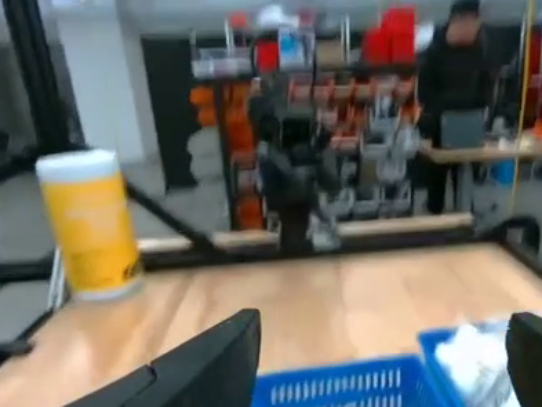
Prompt: Determine if the end effector, advanced 10 cm along its pointing direction, would still be short of the blue plastic compartment tray at x=386, y=384. Reply YES or NO.
Response: YES.

Prompt: In the end effector frame, what up/down move lines me up with the blue plastic compartment tray at x=386, y=384? Use a full sentence.
Response: Viewed through the wrist-mounted camera, the blue plastic compartment tray at x=386, y=384 is displaced vertically from the gripper's boresight by 19.7 cm down.

Prompt: The blue plastic compartment tray at x=386, y=384 sits on which side of the fingers, left or right? Use a full sentence.
Response: Relative to the gripper, the blue plastic compartment tray at x=386, y=384 is on the right.

